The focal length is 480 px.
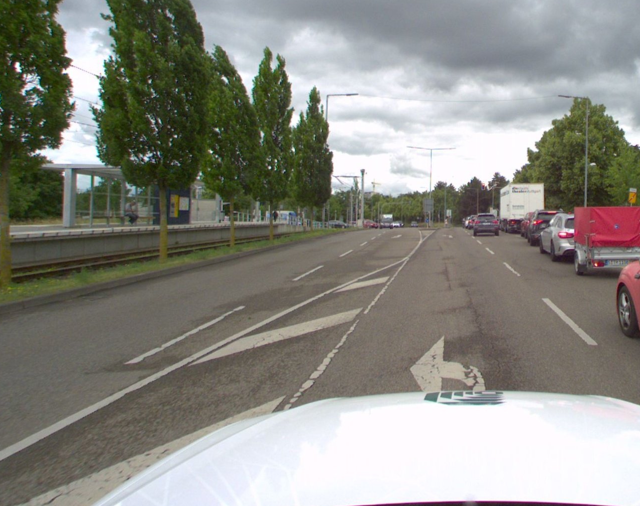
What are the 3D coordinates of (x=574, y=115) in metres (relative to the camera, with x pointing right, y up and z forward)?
(23.52, 12.60, 40.10)

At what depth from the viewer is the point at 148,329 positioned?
736 cm

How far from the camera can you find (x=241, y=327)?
7076 millimetres

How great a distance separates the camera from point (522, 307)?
23.4 feet

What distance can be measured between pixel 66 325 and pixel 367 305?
4.09 meters

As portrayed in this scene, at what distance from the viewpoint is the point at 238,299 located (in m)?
9.46

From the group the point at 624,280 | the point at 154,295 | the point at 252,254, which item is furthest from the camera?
the point at 252,254

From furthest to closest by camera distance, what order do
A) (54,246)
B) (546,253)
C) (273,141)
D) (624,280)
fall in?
1. (273,141)
2. (54,246)
3. (546,253)
4. (624,280)

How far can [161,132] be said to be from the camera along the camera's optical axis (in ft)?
54.1

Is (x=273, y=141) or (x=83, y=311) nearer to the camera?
(x=83, y=311)

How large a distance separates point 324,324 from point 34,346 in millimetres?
3272

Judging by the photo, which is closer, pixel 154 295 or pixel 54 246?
pixel 154 295

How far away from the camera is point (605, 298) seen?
23.9ft

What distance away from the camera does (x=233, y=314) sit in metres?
7.99

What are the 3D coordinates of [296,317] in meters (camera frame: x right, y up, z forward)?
(-0.25, -0.91, 7.38)

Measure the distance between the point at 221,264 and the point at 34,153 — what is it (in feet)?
18.2

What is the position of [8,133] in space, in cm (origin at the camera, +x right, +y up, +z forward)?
(-544, 224, 1070)

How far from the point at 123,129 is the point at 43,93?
4.58 metres

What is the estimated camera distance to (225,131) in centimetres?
2134

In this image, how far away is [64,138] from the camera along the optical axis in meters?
11.7

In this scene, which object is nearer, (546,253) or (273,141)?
(546,253)

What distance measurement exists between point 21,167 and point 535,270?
11.3m

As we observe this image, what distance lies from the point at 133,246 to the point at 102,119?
1065 centimetres
